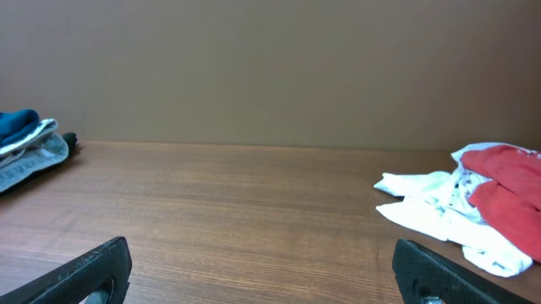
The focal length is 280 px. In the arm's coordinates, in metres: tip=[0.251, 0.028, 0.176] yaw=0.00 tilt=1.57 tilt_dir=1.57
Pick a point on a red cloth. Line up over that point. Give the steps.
Red cloth: at (505, 198)
Where the gripper would land: below the picture
Offset right in the picture: about 0.324 m
Offset up in the picture: about 0.248 m
Picture right, in the arm's axes = (cos(yaw), sin(yaw)) = (cos(0.00), sin(0.00)) = (1.000, 0.000)
Picture up, in the arm's axes = (-sin(yaw), cos(yaw)) = (0.000, 1.000)
Move = offset right * picture right + offset up * picture up = 0.324 * (1.000, 0.000) + 0.248 * (0.000, 1.000) = (0.324, 0.248) m
New position = tip + move = (0.251, 0.028) + (0.324, 0.248) = (0.575, 0.276) m
Distance to move = sqrt(0.324^2 + 0.248^2) = 0.408 m
Lined up to begin with (within 0.02 m)? 0.408 >= 0.02, so no
